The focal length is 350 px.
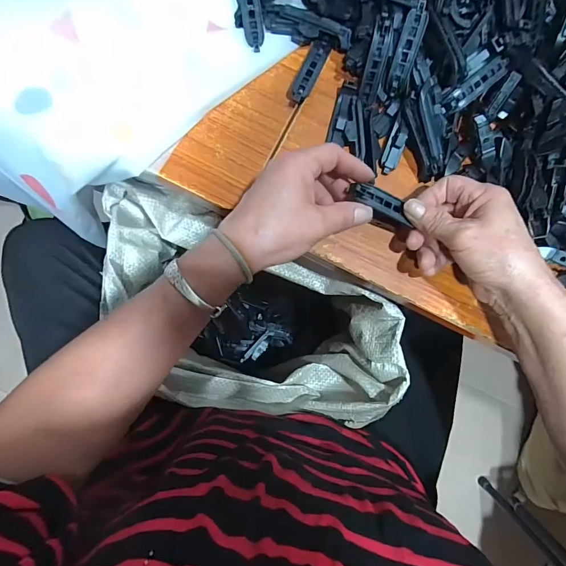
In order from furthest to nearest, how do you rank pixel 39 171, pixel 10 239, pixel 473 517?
1. pixel 473 517
2. pixel 10 239
3. pixel 39 171

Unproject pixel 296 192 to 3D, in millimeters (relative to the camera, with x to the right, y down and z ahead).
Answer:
(11, -65, 255)

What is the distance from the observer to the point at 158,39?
0.334m

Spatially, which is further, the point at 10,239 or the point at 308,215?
the point at 10,239

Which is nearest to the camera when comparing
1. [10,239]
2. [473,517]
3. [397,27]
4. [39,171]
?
[397,27]

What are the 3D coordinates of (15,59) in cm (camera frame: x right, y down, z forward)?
(-23.3, -19.6, 32.7)

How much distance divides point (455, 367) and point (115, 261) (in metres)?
0.460

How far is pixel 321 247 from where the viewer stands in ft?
1.107

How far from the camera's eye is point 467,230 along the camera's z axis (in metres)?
0.269

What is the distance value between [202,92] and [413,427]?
434mm

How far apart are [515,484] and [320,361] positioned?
80.7cm

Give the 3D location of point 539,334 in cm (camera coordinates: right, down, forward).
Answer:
(19.7, 3.9, 25.6)

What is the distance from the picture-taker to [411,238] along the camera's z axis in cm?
31.1

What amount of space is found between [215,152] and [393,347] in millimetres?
265

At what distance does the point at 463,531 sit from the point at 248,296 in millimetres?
832

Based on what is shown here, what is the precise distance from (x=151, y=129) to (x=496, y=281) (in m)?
0.330

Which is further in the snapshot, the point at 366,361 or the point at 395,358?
the point at 366,361

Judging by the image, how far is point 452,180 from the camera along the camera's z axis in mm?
302

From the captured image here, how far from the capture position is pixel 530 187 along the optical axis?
12.48 inches

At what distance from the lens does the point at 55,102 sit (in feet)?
1.097

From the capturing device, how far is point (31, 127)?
333 mm

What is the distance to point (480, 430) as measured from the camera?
2.918ft

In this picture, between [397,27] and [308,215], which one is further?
[397,27]
